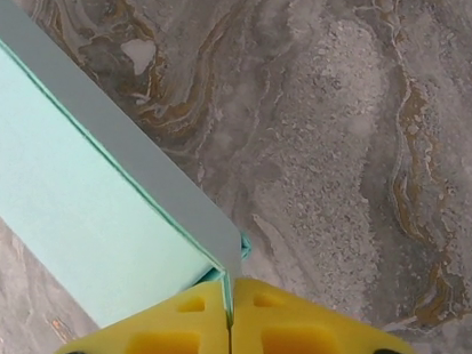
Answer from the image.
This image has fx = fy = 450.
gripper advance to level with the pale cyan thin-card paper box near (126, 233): 0.9 centimeters
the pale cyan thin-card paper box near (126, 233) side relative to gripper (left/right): Left
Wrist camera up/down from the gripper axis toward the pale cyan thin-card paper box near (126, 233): Up
